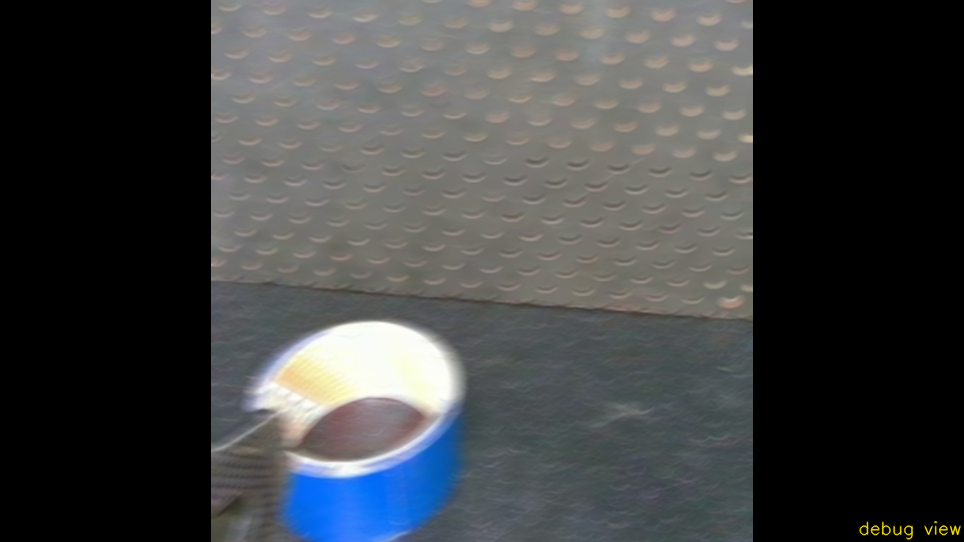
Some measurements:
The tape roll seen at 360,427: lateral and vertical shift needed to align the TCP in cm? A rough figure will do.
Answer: Left: 10 cm, down: 14 cm.
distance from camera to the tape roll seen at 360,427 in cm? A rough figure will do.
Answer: Around 28 cm.
